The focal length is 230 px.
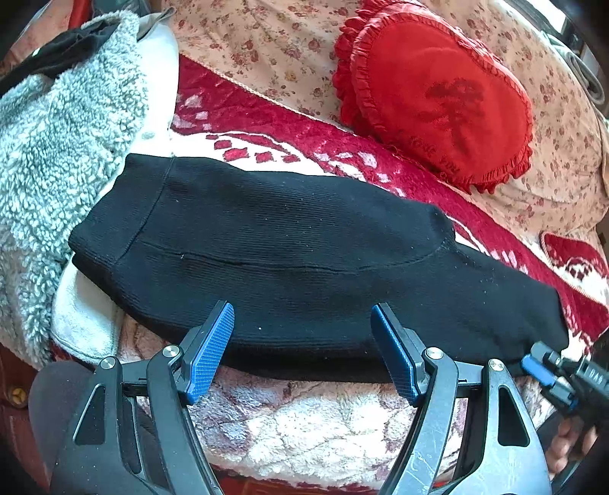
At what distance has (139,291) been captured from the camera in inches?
4.75

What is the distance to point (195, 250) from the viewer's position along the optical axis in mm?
144

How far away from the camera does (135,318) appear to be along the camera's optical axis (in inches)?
4.70

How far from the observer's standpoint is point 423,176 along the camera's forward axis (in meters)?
0.29

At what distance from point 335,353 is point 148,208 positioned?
0.536ft

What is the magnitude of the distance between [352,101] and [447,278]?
330 mm

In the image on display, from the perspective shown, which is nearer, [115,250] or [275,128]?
[115,250]

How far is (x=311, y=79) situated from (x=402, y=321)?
0.45 meters

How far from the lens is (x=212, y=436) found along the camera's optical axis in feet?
0.39

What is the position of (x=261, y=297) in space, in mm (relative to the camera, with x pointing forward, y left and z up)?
(139, 24, -29)

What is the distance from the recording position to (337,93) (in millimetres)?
355

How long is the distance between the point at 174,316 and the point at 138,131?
21.3cm

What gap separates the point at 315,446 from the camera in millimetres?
125

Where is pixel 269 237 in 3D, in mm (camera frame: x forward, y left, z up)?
(155, 21, 8)

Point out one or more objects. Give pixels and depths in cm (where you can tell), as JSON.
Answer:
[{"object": "pants", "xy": [297, 259], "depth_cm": 15.2}, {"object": "blanket", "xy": [305, 430], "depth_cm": 12.7}, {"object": "grey fleece", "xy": [53, 137]}, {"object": "red cushion", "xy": [438, 99], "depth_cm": 26.3}]

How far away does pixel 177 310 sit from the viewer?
0.404ft

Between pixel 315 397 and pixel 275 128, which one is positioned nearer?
pixel 315 397

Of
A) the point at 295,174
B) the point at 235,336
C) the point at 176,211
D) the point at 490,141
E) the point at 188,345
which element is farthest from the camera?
the point at 490,141
